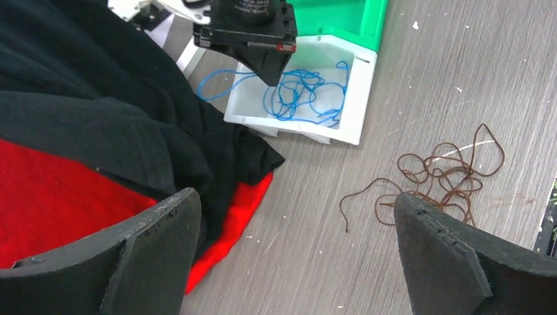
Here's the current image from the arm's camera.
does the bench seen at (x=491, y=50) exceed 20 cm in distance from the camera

yes

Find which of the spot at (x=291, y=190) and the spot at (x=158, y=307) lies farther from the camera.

the spot at (x=291, y=190)

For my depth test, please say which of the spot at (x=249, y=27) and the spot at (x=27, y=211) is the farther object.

the spot at (x=27, y=211)

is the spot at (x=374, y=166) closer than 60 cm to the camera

yes

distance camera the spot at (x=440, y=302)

9.7 cm

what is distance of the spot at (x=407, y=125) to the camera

43.0 cm

